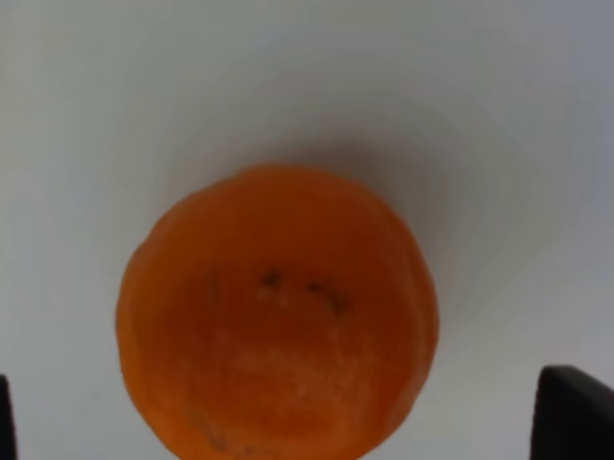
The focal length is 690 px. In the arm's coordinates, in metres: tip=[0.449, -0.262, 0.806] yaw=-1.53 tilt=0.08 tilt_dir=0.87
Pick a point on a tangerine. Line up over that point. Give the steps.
Tangerine: at (277, 323)
Going straight down, the gripper lands at: (278, 331)
Error right in the image ≈ 0.000 m
Error up in the image ≈ 0.001 m
Image right, in the arm's axes = (cos(yaw), sin(yaw)) = (cos(-1.53), sin(-1.53)) = (0.041, -0.999)
Image up, in the arm's axes = (-sin(yaw), cos(yaw)) = (0.999, 0.041)
Move = error right * image right + error up * image up = 0.000 * (0.041, -0.999) + 0.001 * (0.999, 0.041) = (0.001, 0.000) m
Target = tip + move = (0.449, -0.262) + (0.001, 0.000) = (0.450, -0.262) m
Length of the move = sqrt(0.001^2 + 0.000^2) = 0.001 m
Already lined up (within 0.02 m)? 0.001 < 0.02, so yes
